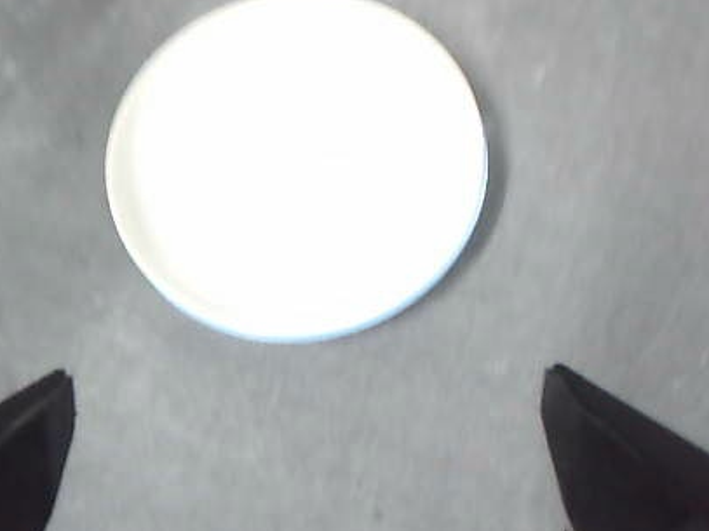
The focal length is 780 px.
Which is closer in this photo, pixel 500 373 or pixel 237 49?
pixel 500 373

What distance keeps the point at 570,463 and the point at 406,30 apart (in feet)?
1.209

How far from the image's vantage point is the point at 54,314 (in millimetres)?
424

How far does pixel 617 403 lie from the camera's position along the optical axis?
0.111 metres

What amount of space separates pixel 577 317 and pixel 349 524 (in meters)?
0.147

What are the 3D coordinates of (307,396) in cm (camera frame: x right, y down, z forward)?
(-2.3, 6.4, 39.3)

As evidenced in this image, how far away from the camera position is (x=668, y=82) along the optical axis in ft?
1.446

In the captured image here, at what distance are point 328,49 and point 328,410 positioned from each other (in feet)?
0.701

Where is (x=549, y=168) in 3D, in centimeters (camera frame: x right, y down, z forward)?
(10.5, -5.3, 42.9)

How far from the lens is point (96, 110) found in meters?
0.474

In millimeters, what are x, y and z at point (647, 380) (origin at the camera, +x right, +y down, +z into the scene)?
(135, 53, 379)

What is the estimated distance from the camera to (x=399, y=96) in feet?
1.468

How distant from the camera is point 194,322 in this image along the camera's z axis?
415 millimetres

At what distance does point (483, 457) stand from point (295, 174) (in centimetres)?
17.9

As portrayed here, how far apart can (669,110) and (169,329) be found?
0.295 metres

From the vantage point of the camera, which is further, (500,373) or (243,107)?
(243,107)

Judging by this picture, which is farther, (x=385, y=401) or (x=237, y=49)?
(x=237, y=49)

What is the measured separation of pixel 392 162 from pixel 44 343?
0.213 meters

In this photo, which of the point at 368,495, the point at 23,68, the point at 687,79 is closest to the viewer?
the point at 368,495

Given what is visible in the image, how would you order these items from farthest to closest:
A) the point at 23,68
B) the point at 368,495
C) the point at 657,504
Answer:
the point at 23,68, the point at 368,495, the point at 657,504

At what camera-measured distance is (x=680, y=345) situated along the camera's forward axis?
0.384 m

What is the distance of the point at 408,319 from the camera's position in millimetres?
404

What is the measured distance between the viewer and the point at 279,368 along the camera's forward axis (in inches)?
15.77
